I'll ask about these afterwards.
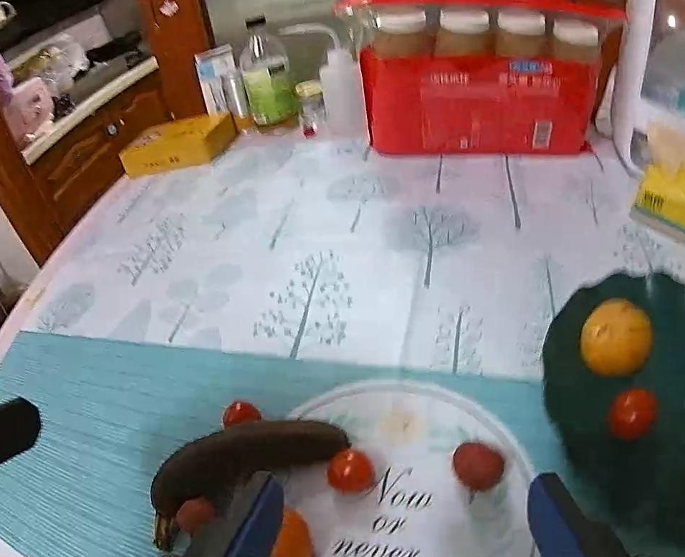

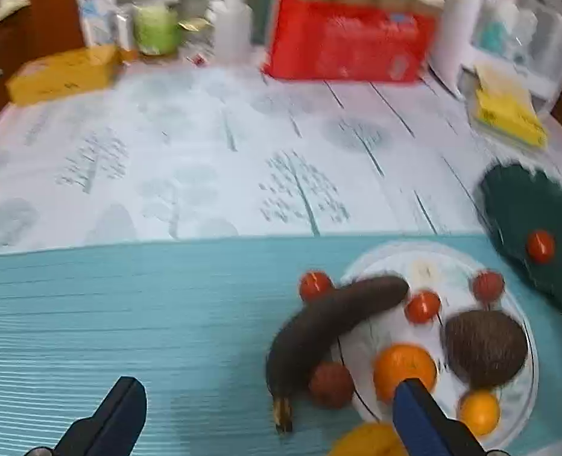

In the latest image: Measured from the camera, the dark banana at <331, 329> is 23.4 centimeters away.
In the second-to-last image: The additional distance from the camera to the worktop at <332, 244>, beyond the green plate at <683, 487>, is 24.1 centimeters.
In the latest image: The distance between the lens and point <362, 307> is 25.0 centimeters.
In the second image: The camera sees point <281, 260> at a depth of 30.8 centimeters.
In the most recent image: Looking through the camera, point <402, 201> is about 37.9 centimeters away.
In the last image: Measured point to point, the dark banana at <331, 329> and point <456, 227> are 21.3 centimeters apart.
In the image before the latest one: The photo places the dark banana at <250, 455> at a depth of 25.2 centimeters.
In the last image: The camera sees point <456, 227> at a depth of 36.4 centimeters.
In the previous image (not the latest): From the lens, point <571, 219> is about 41.5 centimeters away.
